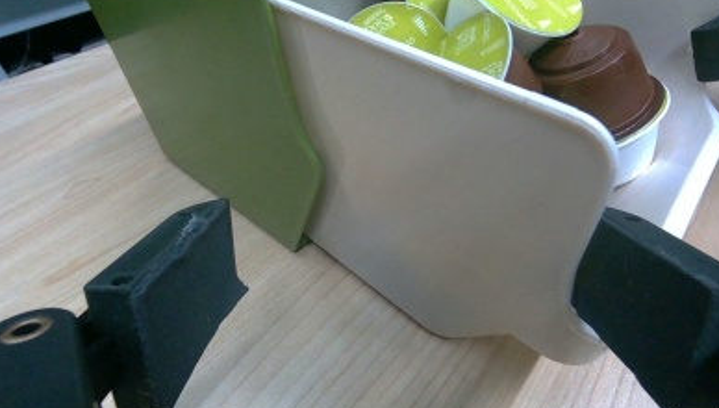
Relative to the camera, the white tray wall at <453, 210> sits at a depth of 4 inches.
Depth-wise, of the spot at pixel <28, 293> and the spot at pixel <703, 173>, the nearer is the spot at pixel <703, 173>.
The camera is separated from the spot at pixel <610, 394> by 6 inches.
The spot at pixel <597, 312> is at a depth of 3 inches.
